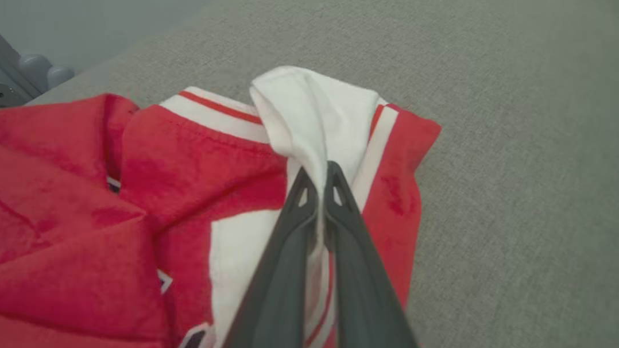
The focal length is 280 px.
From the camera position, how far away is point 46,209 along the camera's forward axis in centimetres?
9.4

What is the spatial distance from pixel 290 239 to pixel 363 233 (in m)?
0.020

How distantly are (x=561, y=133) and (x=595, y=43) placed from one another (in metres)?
0.147

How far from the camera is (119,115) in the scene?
0.125 m

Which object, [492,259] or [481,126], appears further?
[481,126]

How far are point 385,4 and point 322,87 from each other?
0.568ft

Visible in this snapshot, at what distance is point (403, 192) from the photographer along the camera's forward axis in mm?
145

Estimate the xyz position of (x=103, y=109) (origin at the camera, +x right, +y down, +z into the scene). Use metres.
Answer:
(-0.091, -0.028, 0.121)

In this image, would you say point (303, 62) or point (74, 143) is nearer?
point (74, 143)

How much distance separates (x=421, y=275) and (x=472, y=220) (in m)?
0.044

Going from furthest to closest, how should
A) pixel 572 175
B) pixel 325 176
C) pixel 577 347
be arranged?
1. pixel 572 175
2. pixel 577 347
3. pixel 325 176

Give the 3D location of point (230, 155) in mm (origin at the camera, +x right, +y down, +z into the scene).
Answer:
(-35, -9, 126)

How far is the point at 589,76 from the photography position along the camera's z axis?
0.713 feet

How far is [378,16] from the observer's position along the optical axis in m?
0.243

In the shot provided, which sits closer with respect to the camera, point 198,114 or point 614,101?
point 198,114

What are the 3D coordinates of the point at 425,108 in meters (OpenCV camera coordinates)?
(0.080, -0.045, 0.190)

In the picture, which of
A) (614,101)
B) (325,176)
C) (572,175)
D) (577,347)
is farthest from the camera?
(614,101)

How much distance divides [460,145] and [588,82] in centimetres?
14.7

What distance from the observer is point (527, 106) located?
195mm

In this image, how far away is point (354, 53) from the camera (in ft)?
0.709

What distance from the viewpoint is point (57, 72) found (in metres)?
0.440

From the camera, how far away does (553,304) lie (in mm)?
137

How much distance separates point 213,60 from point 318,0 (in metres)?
0.122
